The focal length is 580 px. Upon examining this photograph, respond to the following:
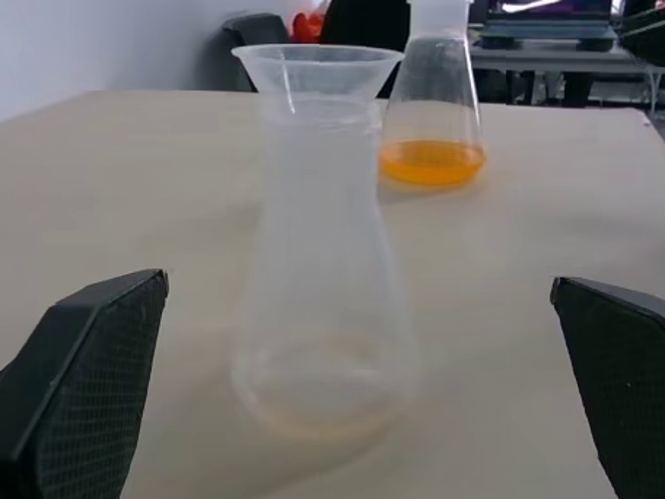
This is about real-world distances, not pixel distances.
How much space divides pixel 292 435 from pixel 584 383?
0.164 m

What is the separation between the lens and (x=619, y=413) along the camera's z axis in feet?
0.269

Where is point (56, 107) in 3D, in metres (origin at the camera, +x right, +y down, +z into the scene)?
(-0.386, -0.199, 0.791)

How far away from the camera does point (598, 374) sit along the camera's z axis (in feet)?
0.291

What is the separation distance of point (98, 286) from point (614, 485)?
0.266 feet

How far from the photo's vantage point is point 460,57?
1.377ft

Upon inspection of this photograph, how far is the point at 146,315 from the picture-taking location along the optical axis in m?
0.091

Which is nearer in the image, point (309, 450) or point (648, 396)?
point (648, 396)

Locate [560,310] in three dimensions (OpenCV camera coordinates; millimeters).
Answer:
(41, 11, 104)

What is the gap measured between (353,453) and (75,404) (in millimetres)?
182

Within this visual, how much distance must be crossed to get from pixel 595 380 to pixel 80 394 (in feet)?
0.244

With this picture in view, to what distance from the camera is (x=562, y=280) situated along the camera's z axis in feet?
0.342

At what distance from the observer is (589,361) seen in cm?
9.1

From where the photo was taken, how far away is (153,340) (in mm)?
95

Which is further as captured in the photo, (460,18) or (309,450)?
(460,18)

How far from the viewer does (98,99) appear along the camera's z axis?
32.63 inches
